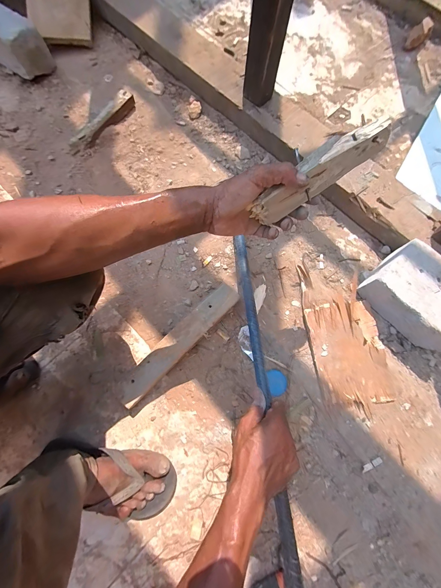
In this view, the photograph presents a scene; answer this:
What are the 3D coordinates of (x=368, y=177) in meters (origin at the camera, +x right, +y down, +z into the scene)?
(0.353, -0.278, 0.589)

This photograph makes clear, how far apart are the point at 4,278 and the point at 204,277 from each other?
392 millimetres

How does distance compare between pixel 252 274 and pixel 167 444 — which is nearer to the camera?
pixel 167 444

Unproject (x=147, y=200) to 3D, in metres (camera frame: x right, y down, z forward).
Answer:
(-0.085, -0.109, 0.290)

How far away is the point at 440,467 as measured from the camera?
0.48 meters

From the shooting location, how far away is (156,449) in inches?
19.80

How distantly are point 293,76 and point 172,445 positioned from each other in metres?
1.05

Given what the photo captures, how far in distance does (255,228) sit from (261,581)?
614 mm

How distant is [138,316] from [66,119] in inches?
24.05

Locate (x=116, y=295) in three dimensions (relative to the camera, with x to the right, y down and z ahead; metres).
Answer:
(-0.244, 0.003, 0.580)

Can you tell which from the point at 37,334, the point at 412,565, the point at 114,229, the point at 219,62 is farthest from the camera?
the point at 219,62

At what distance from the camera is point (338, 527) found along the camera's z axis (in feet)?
1.57

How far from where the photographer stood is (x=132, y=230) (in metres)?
0.29

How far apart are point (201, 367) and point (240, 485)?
0.842 ft

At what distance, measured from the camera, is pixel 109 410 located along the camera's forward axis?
0.52 metres

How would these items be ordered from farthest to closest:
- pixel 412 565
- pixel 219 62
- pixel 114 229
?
pixel 219 62 > pixel 412 565 > pixel 114 229

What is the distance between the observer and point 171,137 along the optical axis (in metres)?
0.70

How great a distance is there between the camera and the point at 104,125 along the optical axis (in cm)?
67.2

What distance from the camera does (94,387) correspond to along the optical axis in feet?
1.73

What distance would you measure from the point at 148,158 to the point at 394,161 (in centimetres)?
67.3

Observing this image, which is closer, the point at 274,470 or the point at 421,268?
the point at 274,470

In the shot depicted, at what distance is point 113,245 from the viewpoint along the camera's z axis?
0.933 ft

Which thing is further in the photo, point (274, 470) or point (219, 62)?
point (219, 62)
